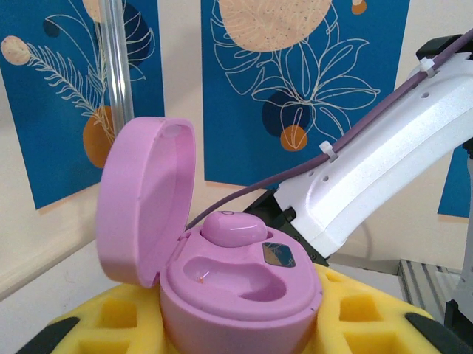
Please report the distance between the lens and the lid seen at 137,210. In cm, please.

The camera is 5.2 centimeters from the lid seen at 137,210.

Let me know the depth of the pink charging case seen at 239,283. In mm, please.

The depth is 72 millimeters.

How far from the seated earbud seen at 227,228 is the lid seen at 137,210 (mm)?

approx 38 millimeters

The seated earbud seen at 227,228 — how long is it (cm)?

around 2.0 centimeters

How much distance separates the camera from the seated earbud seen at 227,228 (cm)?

Approximately 8.5 centimeters.

